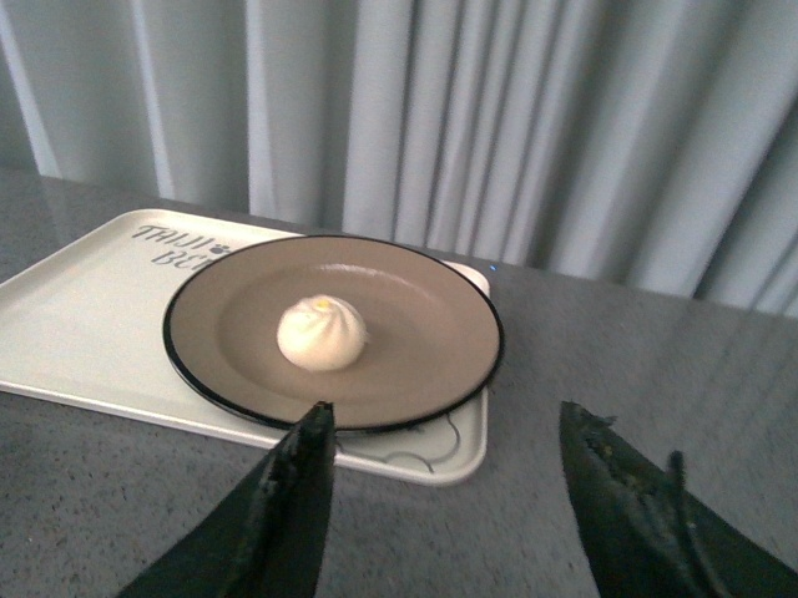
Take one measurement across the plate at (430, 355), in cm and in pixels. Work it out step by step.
True size: about 22.5 cm
Edge pixels: (163, 333), (501, 333)
Size in the image = 501 - 163 = 338 px
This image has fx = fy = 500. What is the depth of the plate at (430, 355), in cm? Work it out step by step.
Depth = focal length * true size / size in the image = 500 * 22.5 / 338 = 33.3 cm
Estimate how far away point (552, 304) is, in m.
0.501
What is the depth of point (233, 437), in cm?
29.6
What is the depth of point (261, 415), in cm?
27.6
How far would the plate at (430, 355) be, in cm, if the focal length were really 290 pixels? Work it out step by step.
Depth = focal length * true size / size in the image = 290 * 22.5 / 338 = 19.3 cm
